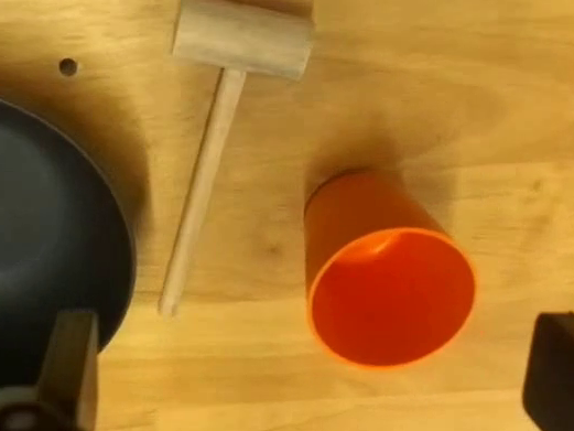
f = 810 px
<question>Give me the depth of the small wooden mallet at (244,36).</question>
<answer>That's 38.0 cm.</answer>
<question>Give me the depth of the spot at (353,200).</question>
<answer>That's 41.4 cm.</answer>
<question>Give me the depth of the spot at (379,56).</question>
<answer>That's 42.5 cm.</answer>
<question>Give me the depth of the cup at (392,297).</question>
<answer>That's 43.8 cm.</answer>
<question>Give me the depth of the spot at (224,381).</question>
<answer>That's 50.6 cm.</answer>
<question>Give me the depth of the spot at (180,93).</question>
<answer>That's 41.9 cm.</answer>
